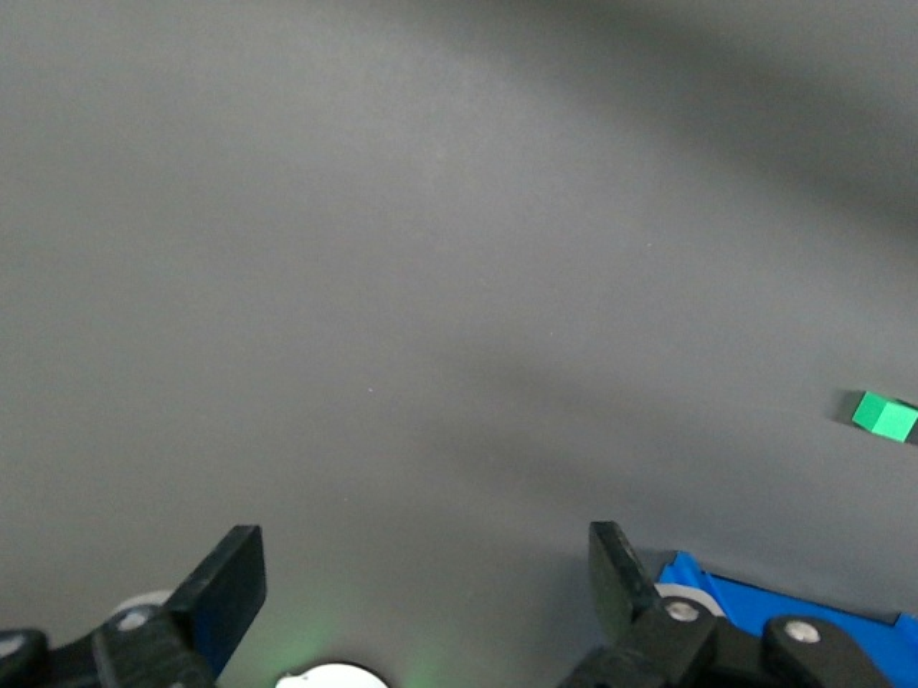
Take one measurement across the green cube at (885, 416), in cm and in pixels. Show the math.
Physical size ≈ 3.8 cm
Endpoints: (879, 434), (891, 400)
Apparent size = √((891 - 879)² + (434 - 400)²) = 36 px
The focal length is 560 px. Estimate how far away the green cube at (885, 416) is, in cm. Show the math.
Distance = focal length · physical size / apparent size = 560 · 3.8 / 36 = 59.1 cm
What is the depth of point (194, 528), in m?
0.693
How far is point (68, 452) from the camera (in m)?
0.681
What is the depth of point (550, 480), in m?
0.642
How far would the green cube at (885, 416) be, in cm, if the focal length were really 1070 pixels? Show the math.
Distance = focal length · physical size / apparent size = 1070 · 3.8 / 36 = 112.9 cm
